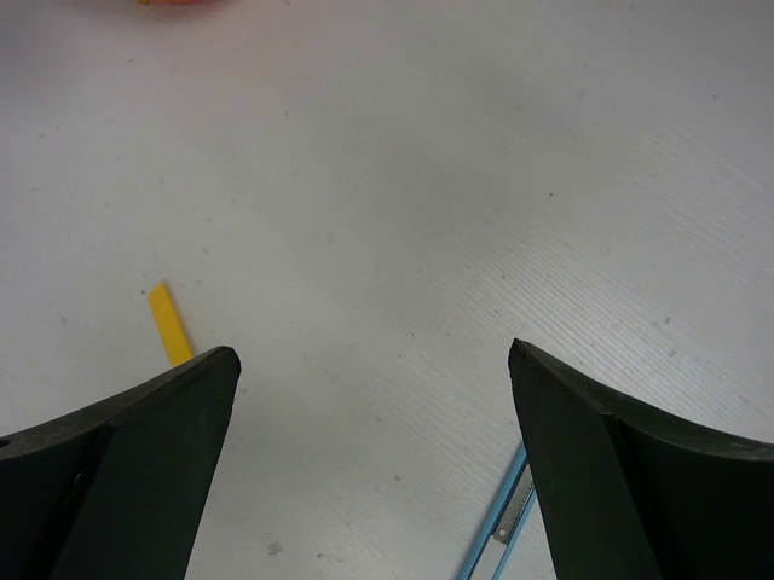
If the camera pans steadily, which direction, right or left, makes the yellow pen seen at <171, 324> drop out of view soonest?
right
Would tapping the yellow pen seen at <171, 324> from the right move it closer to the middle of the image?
no
